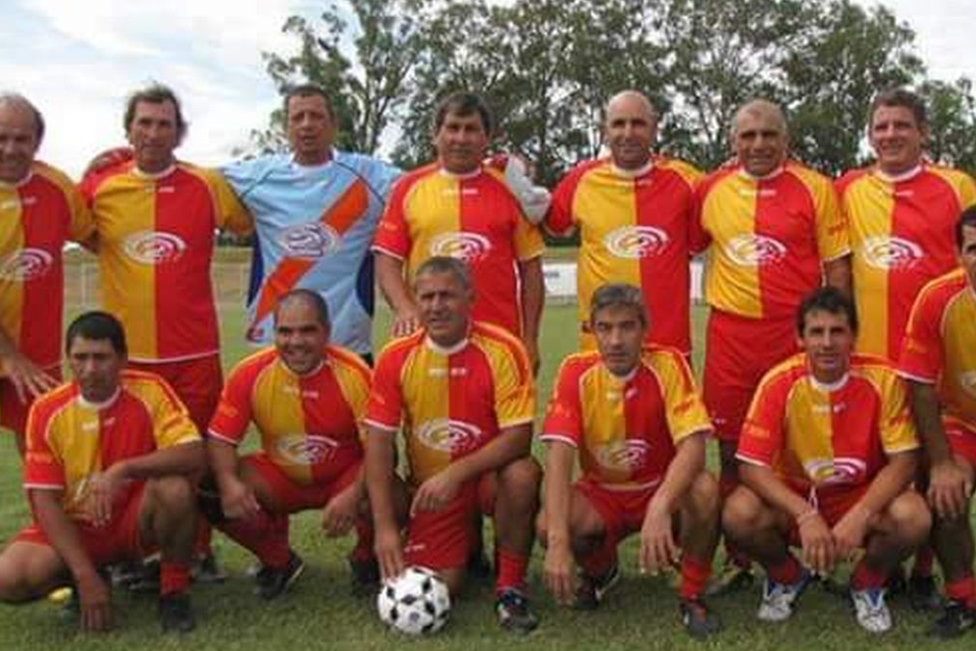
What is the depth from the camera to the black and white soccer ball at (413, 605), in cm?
401.6
